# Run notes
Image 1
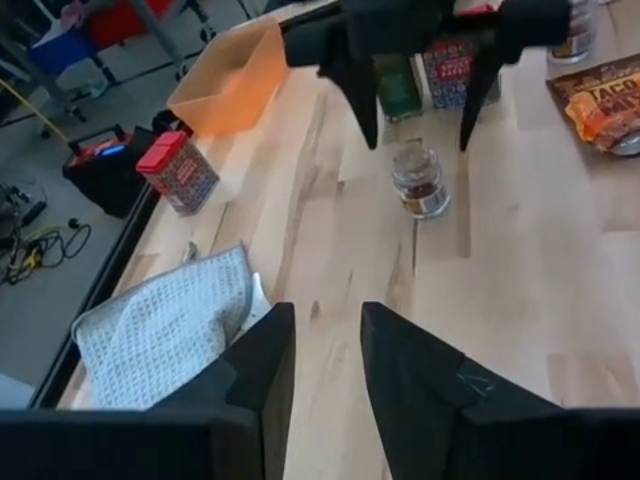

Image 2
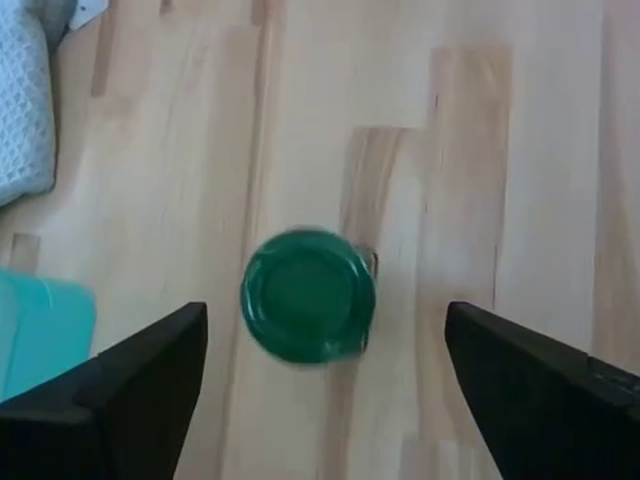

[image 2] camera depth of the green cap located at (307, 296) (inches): 5.5
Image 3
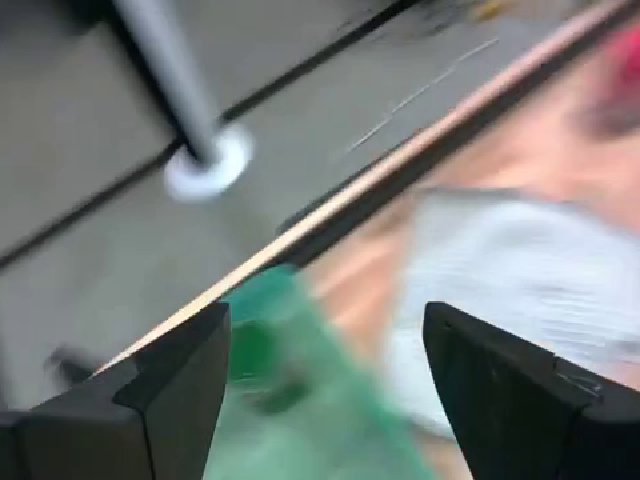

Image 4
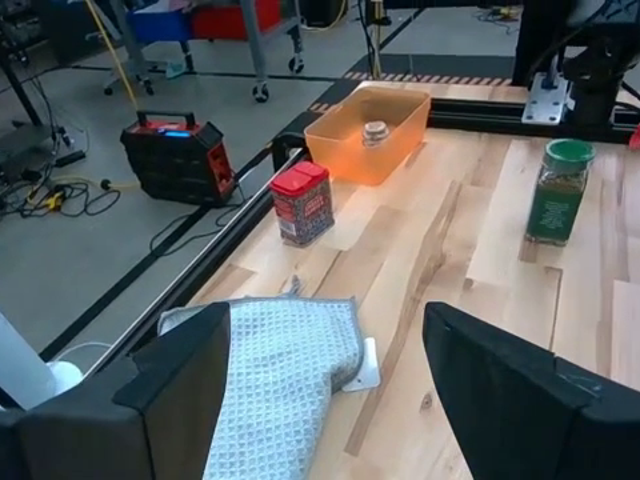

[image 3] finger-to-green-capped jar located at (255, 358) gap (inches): 6.4
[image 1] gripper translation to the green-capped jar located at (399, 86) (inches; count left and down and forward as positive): -4.0, -2.3, +15.0
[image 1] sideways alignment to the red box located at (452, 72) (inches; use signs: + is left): -5.9
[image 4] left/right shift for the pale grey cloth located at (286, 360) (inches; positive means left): +0.6
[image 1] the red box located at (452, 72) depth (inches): 16.6
